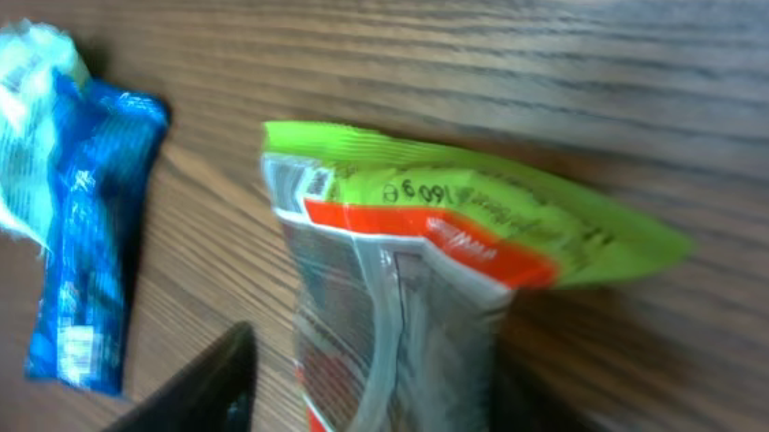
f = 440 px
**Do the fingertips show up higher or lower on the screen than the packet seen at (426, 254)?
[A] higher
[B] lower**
[B]

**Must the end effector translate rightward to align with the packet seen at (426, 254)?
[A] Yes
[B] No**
[A]

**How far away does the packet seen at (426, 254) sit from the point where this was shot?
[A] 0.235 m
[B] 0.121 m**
[B]

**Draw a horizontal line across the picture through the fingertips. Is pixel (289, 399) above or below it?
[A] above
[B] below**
[B]

